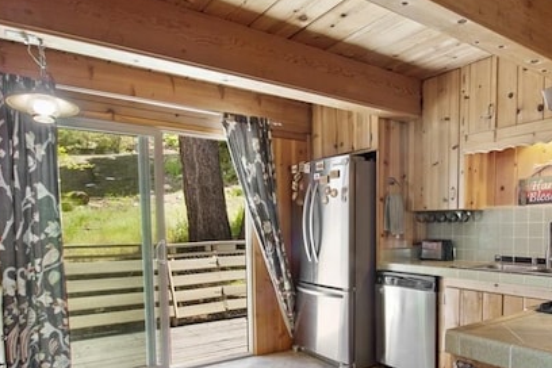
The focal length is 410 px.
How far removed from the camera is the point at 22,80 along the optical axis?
2973 millimetres

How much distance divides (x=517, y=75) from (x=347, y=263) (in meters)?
1.87

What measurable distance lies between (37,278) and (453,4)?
9.75 feet

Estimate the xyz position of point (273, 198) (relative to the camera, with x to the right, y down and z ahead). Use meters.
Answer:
(0.00, 0.14, 3.76)

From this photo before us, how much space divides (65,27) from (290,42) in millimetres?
1264

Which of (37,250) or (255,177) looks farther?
(255,177)

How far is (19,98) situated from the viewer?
2.25m

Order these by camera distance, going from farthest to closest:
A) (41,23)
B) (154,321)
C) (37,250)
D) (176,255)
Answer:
(176,255) > (154,321) > (37,250) > (41,23)

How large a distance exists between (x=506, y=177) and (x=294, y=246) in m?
2.03

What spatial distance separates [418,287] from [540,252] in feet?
3.04

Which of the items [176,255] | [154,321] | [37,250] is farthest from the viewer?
[176,255]

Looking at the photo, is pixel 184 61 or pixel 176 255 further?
pixel 176 255

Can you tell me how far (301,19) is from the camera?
2.51 meters

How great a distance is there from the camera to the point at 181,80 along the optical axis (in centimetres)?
343

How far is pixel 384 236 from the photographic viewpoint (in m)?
3.36

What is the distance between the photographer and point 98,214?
3348 millimetres

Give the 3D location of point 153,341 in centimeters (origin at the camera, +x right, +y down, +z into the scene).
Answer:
(-101, 133, 344)

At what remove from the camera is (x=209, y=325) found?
5.21 meters

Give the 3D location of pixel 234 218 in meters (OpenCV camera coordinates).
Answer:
(-0.60, 0.55, 6.40)

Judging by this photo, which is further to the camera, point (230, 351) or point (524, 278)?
point (230, 351)

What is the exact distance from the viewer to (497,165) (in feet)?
10.3

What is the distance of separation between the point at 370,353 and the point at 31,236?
2.68 m

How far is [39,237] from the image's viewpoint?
116 inches
